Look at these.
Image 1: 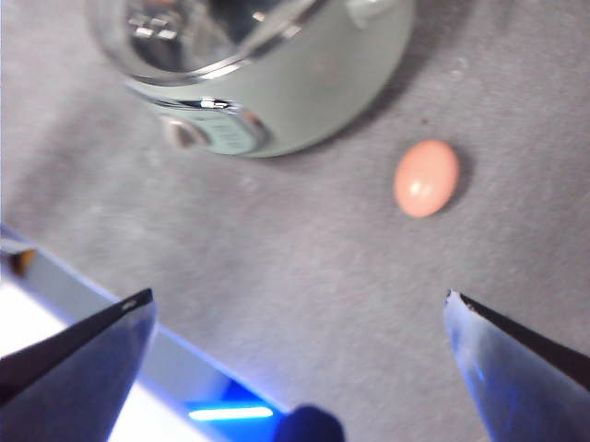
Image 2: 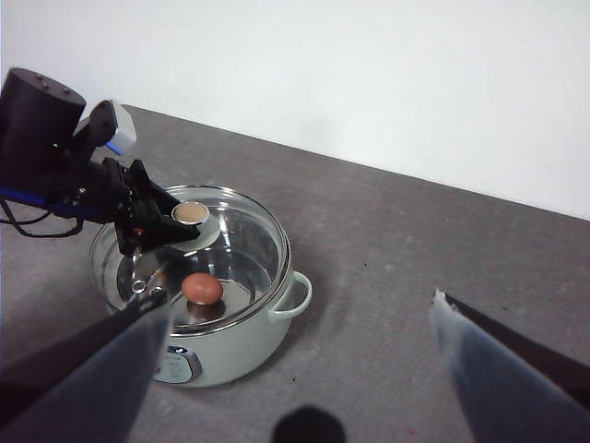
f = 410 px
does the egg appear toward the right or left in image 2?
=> left
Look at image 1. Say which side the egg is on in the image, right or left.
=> right
